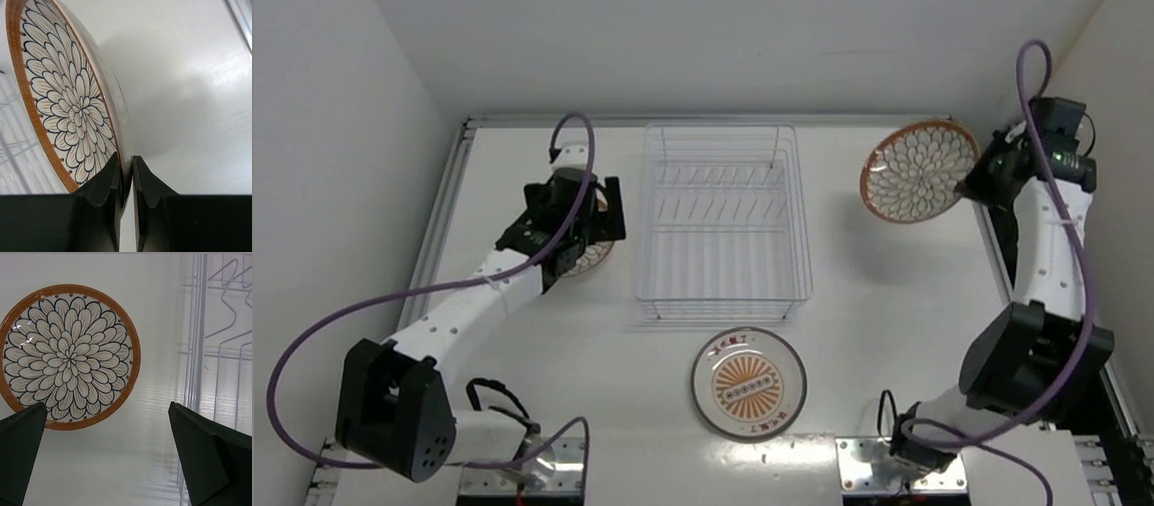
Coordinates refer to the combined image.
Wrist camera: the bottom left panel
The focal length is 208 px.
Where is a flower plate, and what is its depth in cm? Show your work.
Pixel: (66, 357)
Edges: (1, 323), (131, 389)
Apparent size = sqrt((131 - 1)^2 + (389 - 323)^2) = 146 px
Real size: about 20.6 cm
Distance from the camera = focal length * real size / apparent size = 208 * 20.6 / 146 = 29.3 cm
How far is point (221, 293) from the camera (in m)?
0.325
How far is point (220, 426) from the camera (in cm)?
9.5
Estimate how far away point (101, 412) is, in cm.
28.4
